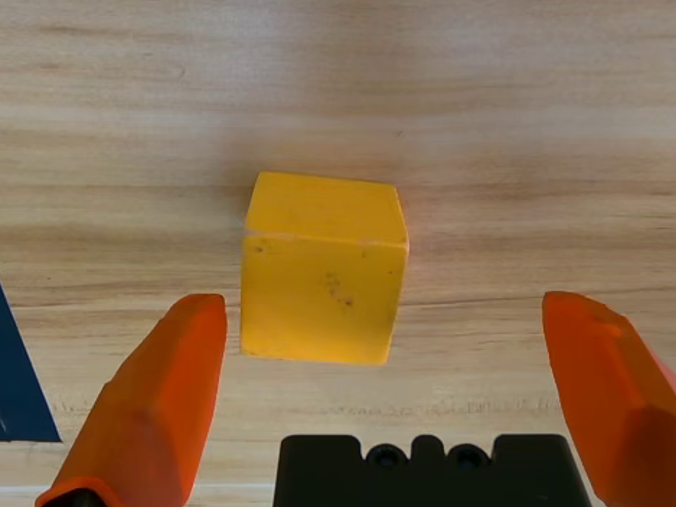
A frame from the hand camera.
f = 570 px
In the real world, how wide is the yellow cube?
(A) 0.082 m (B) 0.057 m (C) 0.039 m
(C)
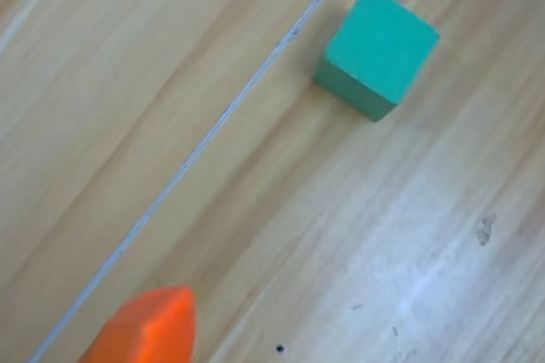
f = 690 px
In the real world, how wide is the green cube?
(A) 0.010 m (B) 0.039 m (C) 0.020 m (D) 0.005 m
(B)
